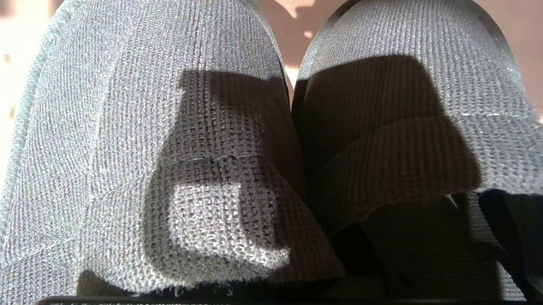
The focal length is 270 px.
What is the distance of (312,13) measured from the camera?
0.321 metres

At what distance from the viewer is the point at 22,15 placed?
345 millimetres

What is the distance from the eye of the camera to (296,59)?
332 millimetres
